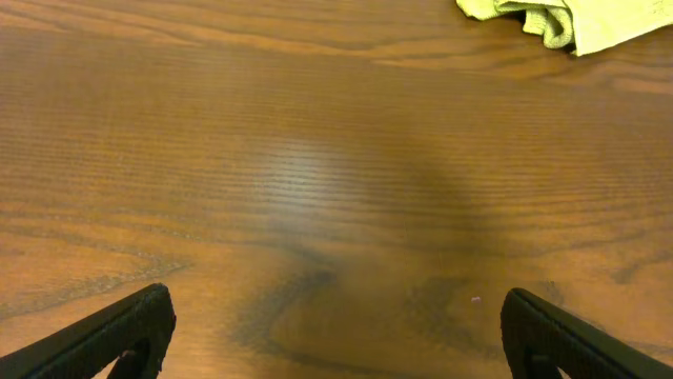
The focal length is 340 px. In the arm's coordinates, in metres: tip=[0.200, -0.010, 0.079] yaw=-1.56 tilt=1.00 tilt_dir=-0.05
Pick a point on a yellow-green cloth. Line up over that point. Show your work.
Yellow-green cloth: at (596, 24)
Spot straight below the gripper: (316, 353)
Gap right in the picture ≈ 0.247 m
Gap up in the picture ≈ 0.272 m
Picture right, in the arm's axes = (cos(yaw), sin(yaw)) = (cos(-1.56), sin(-1.56)) = (0.011, -1.000)
Picture up, in the arm's axes = (-sin(yaw), cos(yaw)) = (1.000, 0.011)
Move = gap right × picture right + gap up × picture up = 0.247 × (0.011, -1.000) + 0.272 × (1.000, 0.011) = (0.275, -0.244) m
Target = tip + move = (0.200, -0.010) + (0.275, -0.244) = (0.475, -0.254) m
Length of the move = √(0.275² + (-0.244)²) = 0.368 m
Lined up to begin with (within 0.02 m)? 0.368 ≥ 0.02, so no
